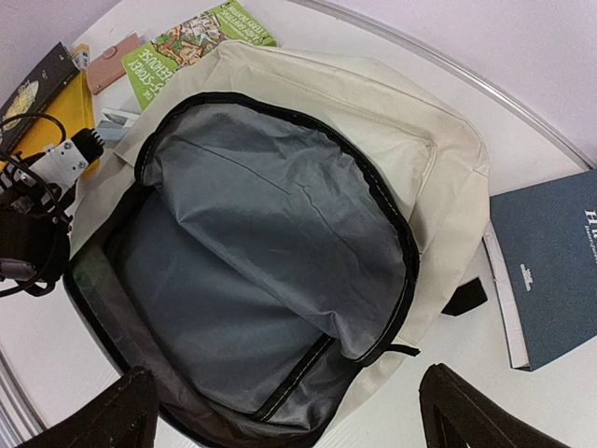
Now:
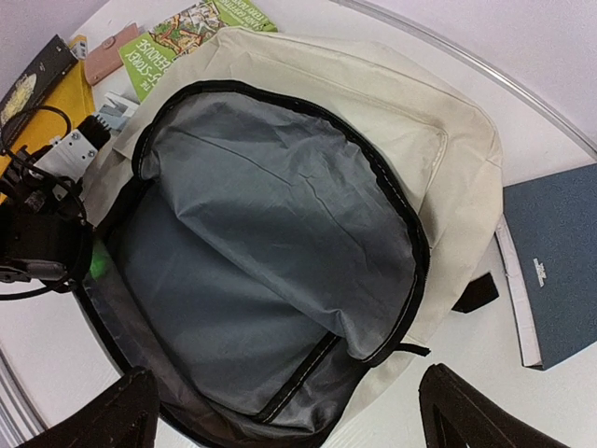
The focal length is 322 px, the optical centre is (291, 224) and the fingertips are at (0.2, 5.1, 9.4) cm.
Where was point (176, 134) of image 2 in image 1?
[179, 143]
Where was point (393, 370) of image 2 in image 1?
[385, 369]
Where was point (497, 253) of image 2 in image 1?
[485, 259]
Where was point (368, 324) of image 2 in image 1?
[361, 325]
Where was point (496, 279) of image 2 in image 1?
[485, 284]
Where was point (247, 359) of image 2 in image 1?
[245, 359]
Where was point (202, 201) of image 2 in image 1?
[203, 207]
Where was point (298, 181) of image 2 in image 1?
[295, 190]
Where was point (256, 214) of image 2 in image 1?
[254, 220]
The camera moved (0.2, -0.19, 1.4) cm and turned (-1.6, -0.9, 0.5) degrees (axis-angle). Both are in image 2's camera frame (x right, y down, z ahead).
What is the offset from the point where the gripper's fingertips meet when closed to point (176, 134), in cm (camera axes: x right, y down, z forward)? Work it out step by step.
Match in image 1: (179, 143)
Lens distortion: small
Corrected for the turn = (179, 143) rotated by (1.6, 0.9, -0.5) degrees = (183, 135)
Disparity in x = 183 − 176 = 7 px, too small to triangulate
Depth by eye ≈ 28.0 cm
Right of the camera ≈ -10.7 cm
Down from the camera ≈ -8.4 cm
Offset = (right, down, depth) − fingertips = (-10.7, -8.4, 28.0) − (0.2, 5.1, 9.4) = (-10.9, -13.5, 18.6) cm
Between the fingers? no
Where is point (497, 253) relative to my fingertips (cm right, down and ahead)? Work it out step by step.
Match in image 1: (485, 259)
Lens distortion: too large to triangulate
Depth by eye ≈ 27.2 cm
Right of the camera ≈ 20.3 cm
Down from the camera ≈ 2.8 cm
Offset = (right, down, depth) − fingertips = (20.3, 2.8, 27.2) − (0.2, 5.1, 9.4) = (20.1, -2.3, 17.8) cm
Between the fingers? no
